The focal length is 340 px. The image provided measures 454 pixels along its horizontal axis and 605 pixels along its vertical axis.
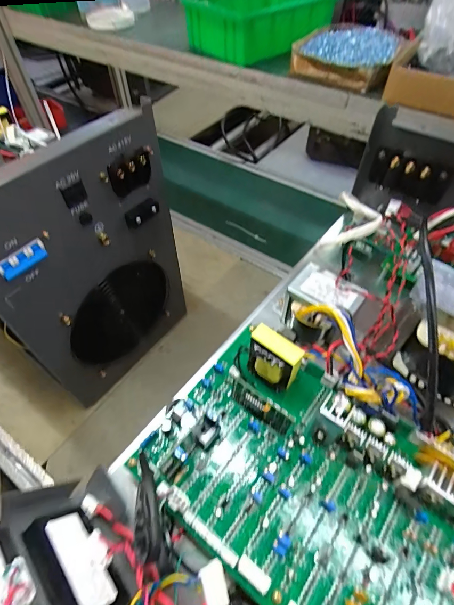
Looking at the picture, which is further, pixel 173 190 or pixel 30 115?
pixel 30 115

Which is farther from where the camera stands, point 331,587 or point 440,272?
point 440,272

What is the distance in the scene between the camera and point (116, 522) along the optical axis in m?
0.25

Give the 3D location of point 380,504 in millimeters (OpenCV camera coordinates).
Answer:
(118, 155, 259)

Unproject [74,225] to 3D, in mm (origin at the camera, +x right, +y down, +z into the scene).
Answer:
(-187, -94, 416)

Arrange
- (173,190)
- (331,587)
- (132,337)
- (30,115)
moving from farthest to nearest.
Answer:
(30,115) > (173,190) > (132,337) > (331,587)

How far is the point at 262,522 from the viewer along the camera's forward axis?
0.25m

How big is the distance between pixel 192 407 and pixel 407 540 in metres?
0.19

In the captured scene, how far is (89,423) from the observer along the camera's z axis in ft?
1.98

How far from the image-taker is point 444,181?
414 mm

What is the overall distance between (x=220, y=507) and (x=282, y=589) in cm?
6.4

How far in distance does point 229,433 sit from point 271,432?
0.04 metres

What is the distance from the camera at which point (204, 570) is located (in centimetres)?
21.1

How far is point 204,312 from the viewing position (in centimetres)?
74.6

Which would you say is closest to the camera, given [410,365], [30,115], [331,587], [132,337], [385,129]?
[331,587]

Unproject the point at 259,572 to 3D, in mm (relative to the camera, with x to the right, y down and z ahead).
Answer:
(23, 187, 235)

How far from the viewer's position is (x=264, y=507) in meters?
0.26

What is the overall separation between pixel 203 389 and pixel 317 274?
0.549 feet

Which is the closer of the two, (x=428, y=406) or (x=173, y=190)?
(x=428, y=406)

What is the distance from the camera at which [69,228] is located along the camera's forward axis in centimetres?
41.0

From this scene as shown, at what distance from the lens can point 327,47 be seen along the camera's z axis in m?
0.57

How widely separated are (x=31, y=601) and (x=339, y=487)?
0.696 ft

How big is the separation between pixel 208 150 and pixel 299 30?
18.64 inches
